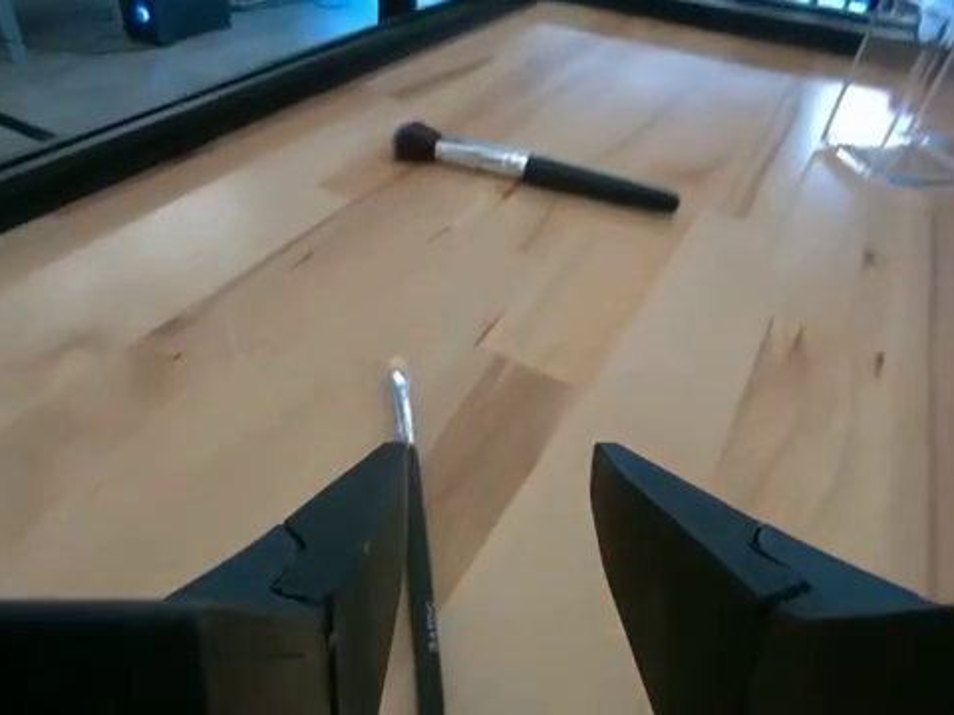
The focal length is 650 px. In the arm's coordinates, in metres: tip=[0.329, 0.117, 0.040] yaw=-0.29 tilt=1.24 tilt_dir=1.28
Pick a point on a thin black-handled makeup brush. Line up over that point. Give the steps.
Thin black-handled makeup brush: pixel (422, 145)
Spot straight below the gripper: (487, 642)
Gap right in the image ~ -0.022 m
Gap up in the image ~ 0.245 m
Image right, in the arm's axes = (cos(yaw), sin(yaw)) = (cos(-0.29), sin(-0.29)) = (0.958, -0.286)
Image up, in the arm's axes = (-sin(yaw), cos(yaw)) = (0.286, 0.958)
Move = gap right * image right + gap up * image up = -0.022 * (0.958, -0.286) + 0.245 * (0.286, 0.958) = (0.049, 0.241) m
Target = tip + move = (0.329, 0.117) + (0.049, 0.241) = (0.378, 0.358) m
Distance to move = sqrt(0.049**2 + 0.241**2) = 0.246 m
Lined up already (within 0.02 m)? 0.246 >= 0.02, so no
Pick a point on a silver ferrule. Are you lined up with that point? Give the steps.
Silver ferrule: pixel (487, 157)
Spot straight below the gripper: (487, 642)
Gap right in the image ~ 0.010 m
Gap up in the image ~ 0.236 m
Image right, in the arm's axes = (cos(yaw), sin(yaw)) = (cos(-0.29), sin(-0.29)) = (0.958, -0.286)
Image up, in the arm's axes = (-sin(yaw), cos(yaw)) = (0.286, 0.958)
Move = gap right * image right + gap up * image up = 0.010 * (0.958, -0.286) + 0.236 * (0.286, 0.958) = (0.077, 0.223) m
Target = tip + move = (0.329, 0.117) + (0.077, 0.223) = (0.406, 0.340) m
Distance to move = sqrt(0.077**2 + 0.223**2) = 0.236 m
Lined up (within 0.02 m)? 0.236 >= 0.02, so no
